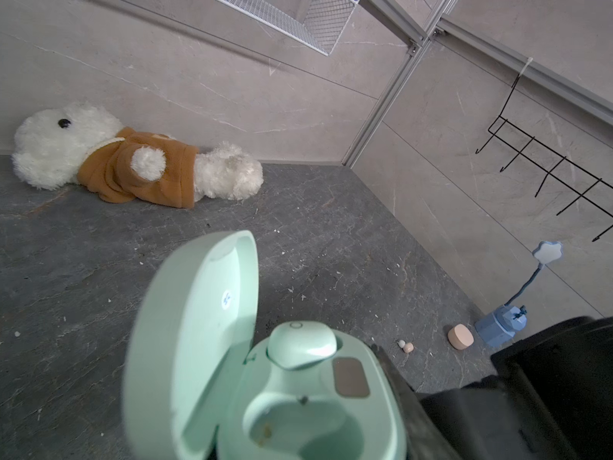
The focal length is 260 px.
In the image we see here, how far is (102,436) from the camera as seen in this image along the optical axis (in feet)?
0.808

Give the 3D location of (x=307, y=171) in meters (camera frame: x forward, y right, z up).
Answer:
(0.760, 0.004, 0.166)

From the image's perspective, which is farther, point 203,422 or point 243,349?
point 243,349

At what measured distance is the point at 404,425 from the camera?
6.3 centimetres

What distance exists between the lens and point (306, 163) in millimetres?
809

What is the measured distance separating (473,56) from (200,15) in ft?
2.259

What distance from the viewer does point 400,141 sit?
33.33 inches

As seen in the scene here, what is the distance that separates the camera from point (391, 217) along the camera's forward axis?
2.710 ft

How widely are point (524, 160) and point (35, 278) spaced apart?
94.0cm

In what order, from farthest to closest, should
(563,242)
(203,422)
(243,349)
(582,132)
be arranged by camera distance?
(563,242)
(582,132)
(243,349)
(203,422)

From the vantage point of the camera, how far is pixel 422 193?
82.4 centimetres

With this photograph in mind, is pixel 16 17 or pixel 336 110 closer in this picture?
pixel 16 17

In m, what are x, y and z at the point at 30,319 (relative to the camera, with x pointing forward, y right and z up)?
(0.274, -0.280, -0.085)

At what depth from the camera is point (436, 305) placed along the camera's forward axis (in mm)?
619

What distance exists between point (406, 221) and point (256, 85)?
24.29 inches

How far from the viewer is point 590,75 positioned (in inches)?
20.80

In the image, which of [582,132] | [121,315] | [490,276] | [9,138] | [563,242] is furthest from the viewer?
[490,276]

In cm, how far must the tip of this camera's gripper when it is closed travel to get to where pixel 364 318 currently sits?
41.6

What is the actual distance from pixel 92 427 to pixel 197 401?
0.280m

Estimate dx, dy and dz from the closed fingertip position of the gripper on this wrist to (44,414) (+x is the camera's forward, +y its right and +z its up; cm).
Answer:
(14.3, -23.0, -10.3)

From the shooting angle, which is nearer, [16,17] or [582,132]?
[16,17]

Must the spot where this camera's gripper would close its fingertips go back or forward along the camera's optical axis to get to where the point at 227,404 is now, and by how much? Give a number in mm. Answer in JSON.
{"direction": "back", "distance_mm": 32}

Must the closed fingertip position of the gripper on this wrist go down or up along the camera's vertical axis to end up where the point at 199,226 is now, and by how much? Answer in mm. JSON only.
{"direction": "up", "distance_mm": 53}

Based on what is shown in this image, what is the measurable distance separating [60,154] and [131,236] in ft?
0.409

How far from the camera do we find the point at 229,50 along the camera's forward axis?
0.474m

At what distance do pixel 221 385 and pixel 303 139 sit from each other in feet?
2.459

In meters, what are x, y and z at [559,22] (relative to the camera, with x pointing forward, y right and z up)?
(0.547, 0.578, 0.443)
